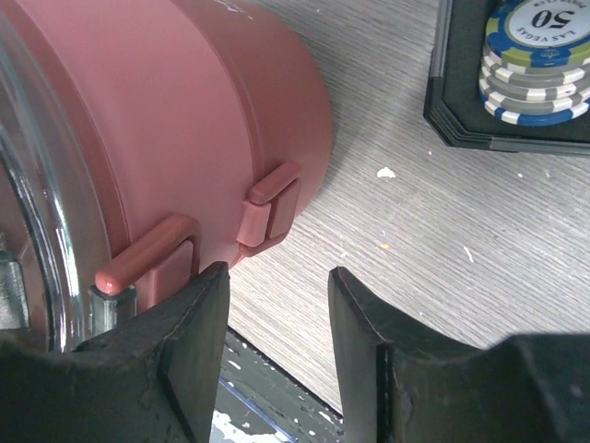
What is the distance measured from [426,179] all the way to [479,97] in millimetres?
74

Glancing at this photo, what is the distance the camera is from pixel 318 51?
0.227m

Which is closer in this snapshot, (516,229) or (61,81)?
(61,81)

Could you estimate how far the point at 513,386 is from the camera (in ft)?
0.119

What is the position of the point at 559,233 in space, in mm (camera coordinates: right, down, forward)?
(132, 6, 202)

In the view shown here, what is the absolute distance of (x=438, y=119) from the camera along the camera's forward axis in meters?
0.161

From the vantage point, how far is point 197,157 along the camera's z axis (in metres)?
0.124

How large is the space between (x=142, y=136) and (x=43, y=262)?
0.041m

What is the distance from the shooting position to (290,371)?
0.329 metres

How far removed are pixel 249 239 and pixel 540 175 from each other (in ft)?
0.484

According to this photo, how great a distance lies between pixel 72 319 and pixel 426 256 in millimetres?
194

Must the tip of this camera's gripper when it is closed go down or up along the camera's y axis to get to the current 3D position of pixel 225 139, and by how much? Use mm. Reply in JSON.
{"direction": "up", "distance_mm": 47}

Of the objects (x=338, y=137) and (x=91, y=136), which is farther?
(x=338, y=137)

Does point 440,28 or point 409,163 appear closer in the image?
point 440,28

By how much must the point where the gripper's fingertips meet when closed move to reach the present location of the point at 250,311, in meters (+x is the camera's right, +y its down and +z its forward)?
(-0.030, 0.054, 0.179)

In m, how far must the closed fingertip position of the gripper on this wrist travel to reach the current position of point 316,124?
0.090

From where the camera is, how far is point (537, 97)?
136mm

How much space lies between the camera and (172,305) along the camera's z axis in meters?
0.099

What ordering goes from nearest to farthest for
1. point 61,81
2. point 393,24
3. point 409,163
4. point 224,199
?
point 61,81 < point 224,199 < point 393,24 < point 409,163

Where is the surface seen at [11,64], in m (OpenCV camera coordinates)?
(-0.062, -0.035, 0.085)

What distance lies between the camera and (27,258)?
0.310 feet

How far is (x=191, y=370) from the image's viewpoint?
0.291 ft

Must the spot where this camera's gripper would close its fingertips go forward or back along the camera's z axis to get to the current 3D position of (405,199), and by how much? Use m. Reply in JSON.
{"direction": "forward", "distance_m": 0.084}

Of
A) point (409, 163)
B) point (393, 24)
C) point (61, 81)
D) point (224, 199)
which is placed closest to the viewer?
point (61, 81)

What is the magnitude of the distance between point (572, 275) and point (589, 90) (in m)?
0.110

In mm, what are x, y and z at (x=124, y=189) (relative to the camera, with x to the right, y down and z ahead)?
(-44, -8, 102)

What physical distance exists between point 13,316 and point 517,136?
174mm
